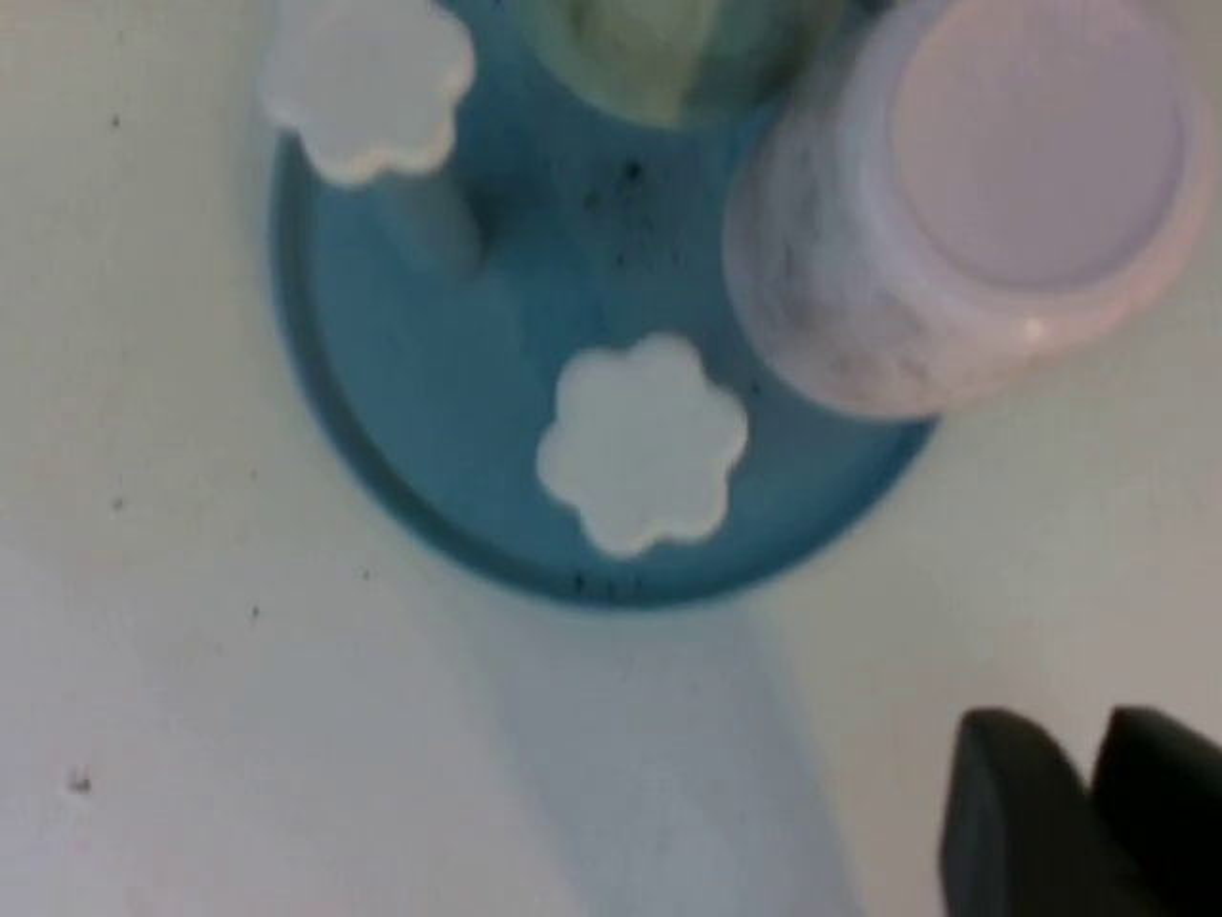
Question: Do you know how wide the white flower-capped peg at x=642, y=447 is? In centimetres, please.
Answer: 3.0 cm.

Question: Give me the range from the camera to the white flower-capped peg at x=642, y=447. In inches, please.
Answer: 7.6 in.

